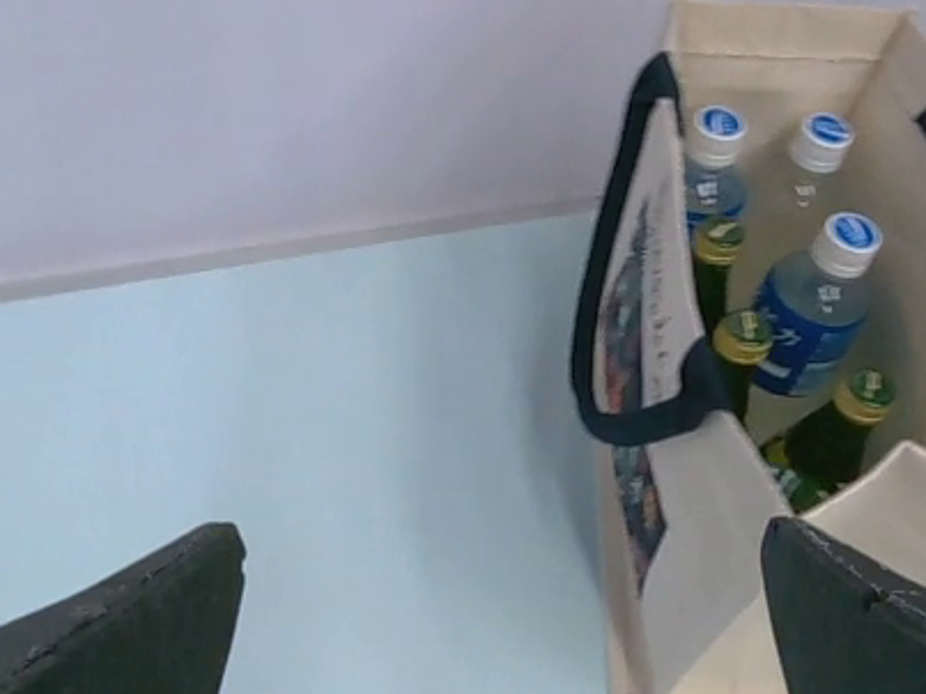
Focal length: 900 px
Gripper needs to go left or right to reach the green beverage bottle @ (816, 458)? right
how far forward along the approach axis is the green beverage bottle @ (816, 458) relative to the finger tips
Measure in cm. about 21.8 cm
